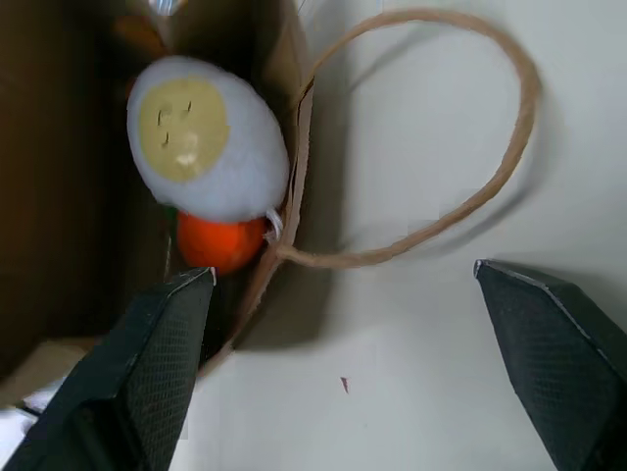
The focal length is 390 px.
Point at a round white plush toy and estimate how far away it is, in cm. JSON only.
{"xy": [206, 137], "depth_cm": 13.2}
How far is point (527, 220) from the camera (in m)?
0.095
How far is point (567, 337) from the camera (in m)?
0.066
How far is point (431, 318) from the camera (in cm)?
11.4
